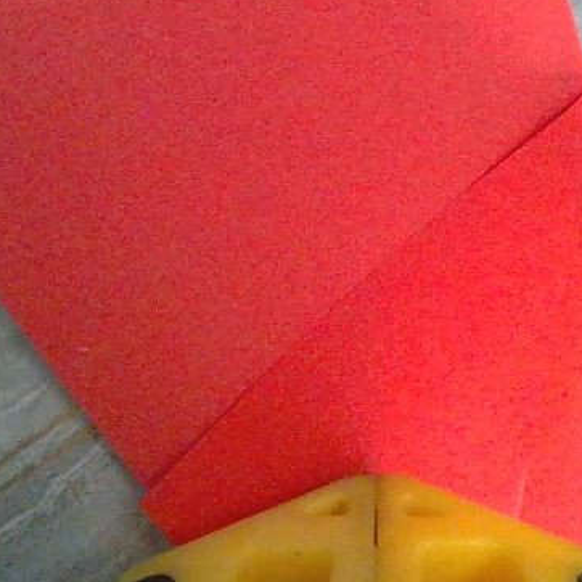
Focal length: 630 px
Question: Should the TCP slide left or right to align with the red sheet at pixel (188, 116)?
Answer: left

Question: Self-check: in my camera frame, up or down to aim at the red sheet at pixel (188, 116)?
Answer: up

